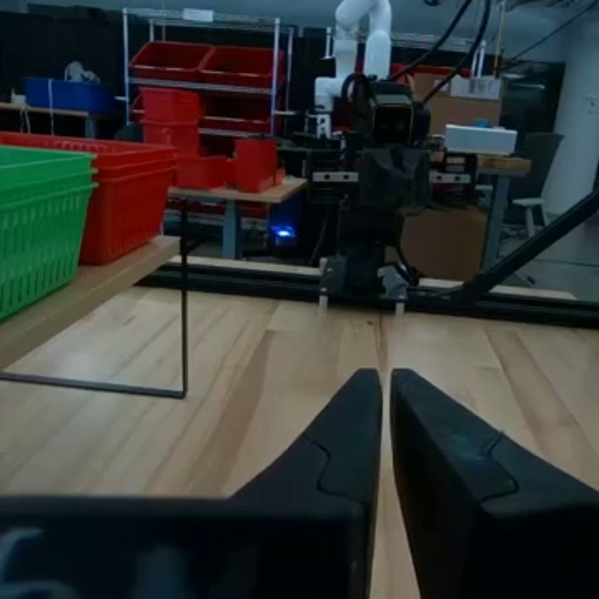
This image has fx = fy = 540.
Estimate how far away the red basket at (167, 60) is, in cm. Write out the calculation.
Real size ≈ 59.7 cm
Edge pixels: (134, 58), (202, 63)
Apparent size = sqrt((202 - 134)^2 + (63 - 58)^2) = 68 px
Distance = focal length * real size / apparent size = 540 * 59.7 / 68 = 474.1 cm
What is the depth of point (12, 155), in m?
0.309
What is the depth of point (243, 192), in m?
2.418
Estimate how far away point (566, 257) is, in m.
4.541
